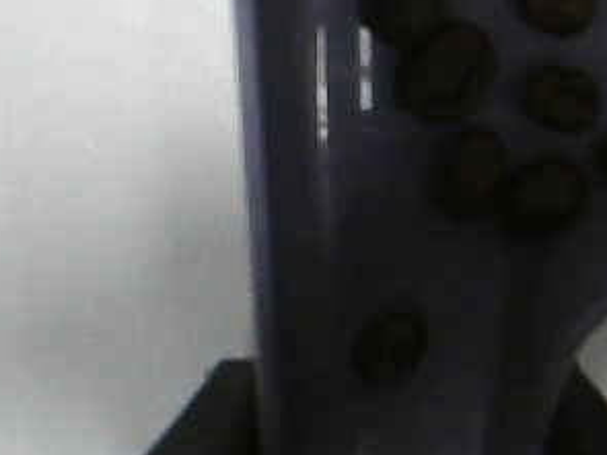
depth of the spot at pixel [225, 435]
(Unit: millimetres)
100
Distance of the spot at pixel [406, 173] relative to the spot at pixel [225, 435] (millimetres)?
34
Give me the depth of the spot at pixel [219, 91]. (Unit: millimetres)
116
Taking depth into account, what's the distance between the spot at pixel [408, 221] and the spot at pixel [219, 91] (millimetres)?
26
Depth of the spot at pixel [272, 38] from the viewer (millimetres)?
110
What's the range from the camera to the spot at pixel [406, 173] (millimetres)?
112
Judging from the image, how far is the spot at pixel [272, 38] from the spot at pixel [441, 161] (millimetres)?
23
